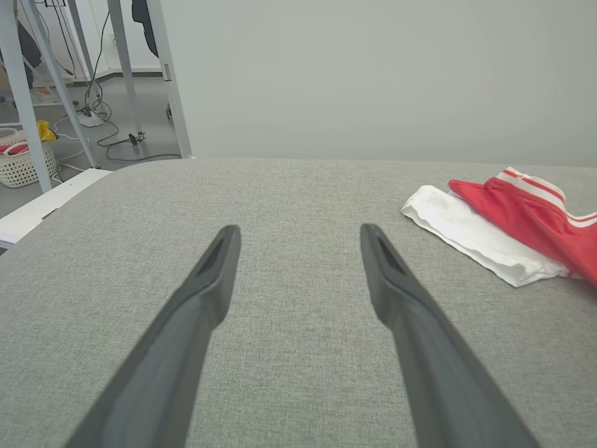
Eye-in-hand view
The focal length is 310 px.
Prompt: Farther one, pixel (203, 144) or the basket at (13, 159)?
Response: The basket at (13, 159) is farther.

